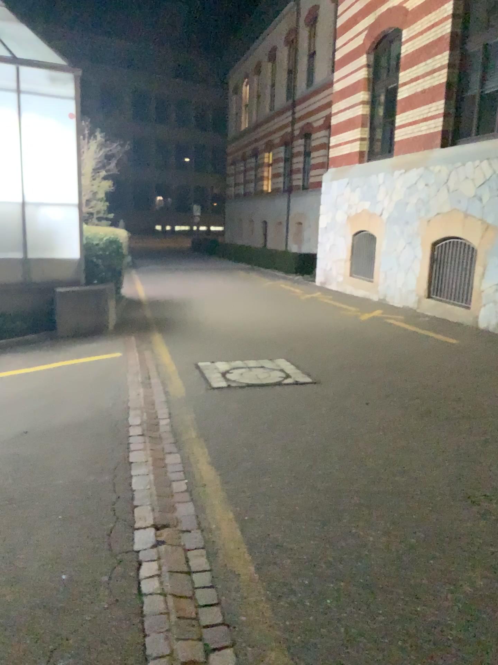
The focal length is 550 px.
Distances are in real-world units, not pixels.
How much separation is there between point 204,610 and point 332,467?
153 centimetres

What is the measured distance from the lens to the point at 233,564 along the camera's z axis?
2525 mm

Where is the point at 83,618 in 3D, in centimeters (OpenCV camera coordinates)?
(-64, 114, 215)

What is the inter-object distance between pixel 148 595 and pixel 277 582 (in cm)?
55

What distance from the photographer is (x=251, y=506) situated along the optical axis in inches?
120

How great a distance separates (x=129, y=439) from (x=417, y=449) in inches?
78.8

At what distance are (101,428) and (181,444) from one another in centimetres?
65

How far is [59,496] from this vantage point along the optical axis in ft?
10.2

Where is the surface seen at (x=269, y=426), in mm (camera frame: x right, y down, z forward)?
(168, 775, 4262)

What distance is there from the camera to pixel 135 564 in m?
2.49

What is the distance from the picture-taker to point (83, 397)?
4.77 metres

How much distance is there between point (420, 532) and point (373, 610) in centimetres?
68

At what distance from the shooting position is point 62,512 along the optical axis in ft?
9.64

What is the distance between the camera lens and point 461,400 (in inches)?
191

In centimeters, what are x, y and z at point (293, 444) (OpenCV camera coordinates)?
(32, 84, 392)

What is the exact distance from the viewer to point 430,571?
2471 mm

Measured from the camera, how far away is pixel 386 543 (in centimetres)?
269
